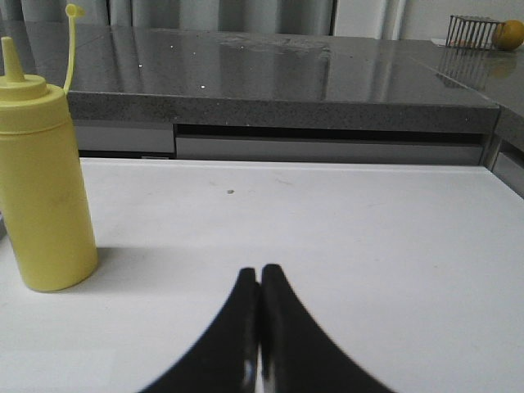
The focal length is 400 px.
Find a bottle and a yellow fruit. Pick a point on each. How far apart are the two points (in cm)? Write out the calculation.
Bottle: pixel (44, 209), depth ~ 30.8 cm
Yellow fruit: pixel (508, 34), depth ~ 96.2 cm
Difference in the image plane ~ 84.3 cm
Depth difference = 96.2 - 30.8 = 65.4 cm
Distance = sqrt(difference in the image plane**2 + depth difference**2) = sqrt(84.3**2 + 65.4**2) = 106.7 cm
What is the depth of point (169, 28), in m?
1.097
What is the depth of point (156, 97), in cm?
53.4
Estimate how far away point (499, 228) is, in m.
0.462
